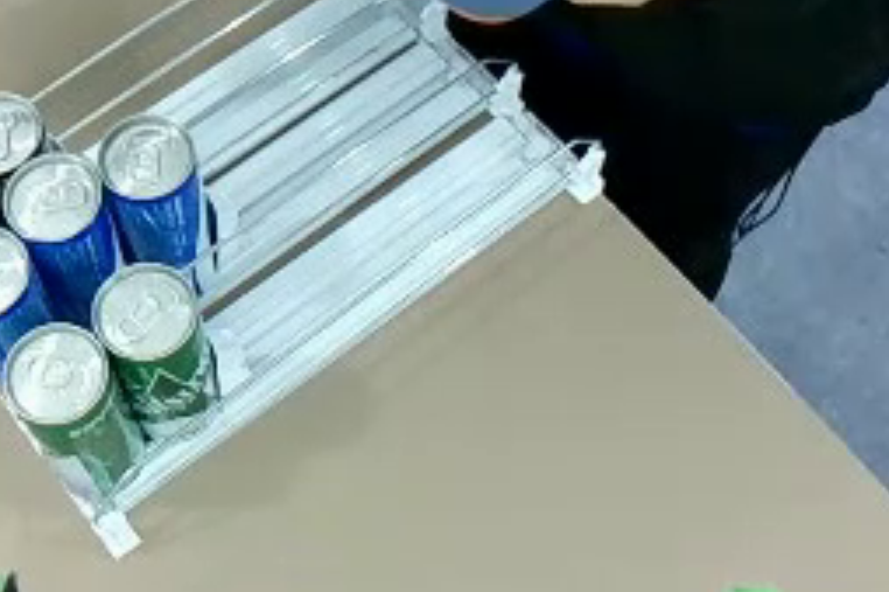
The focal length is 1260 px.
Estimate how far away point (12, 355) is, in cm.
59.5
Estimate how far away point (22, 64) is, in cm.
84.3
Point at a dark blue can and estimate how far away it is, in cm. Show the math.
Location: (152, 176)
Opposite edges: (109, 205), (201, 183)
Size in the image = √((201 − 109)² + (205 − 183)²) = 95 px
Physical size ≈ 4.9 cm
Depth = focal length × physical size ÷ size in the image = 1260 × 4.9 ÷ 95 = 65.0 cm
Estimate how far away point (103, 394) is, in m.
0.595
